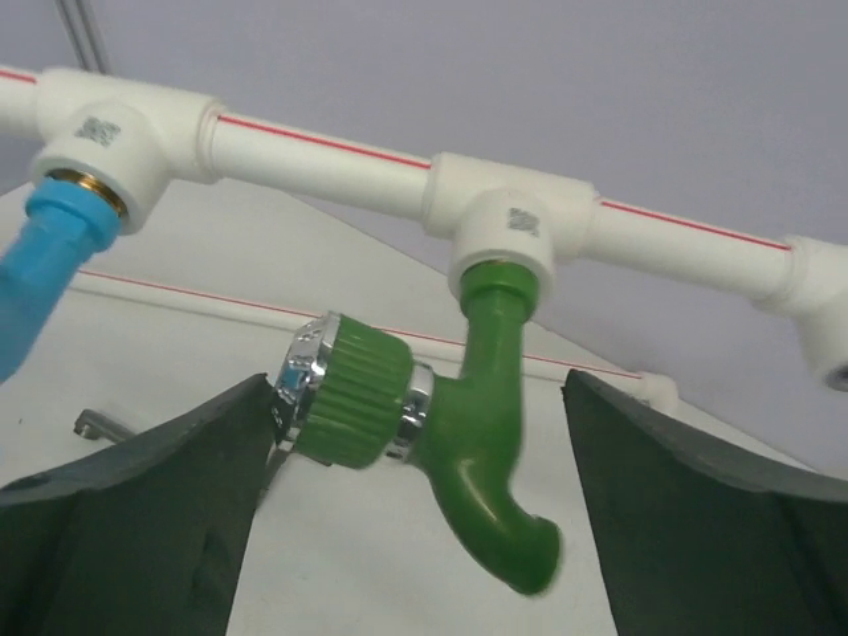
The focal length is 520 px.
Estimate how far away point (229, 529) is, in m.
0.12
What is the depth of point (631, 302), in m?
0.60
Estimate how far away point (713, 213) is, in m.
0.47
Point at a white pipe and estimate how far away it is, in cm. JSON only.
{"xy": [255, 151], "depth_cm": 18.5}
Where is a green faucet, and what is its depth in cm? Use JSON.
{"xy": [346, 374], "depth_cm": 12.9}
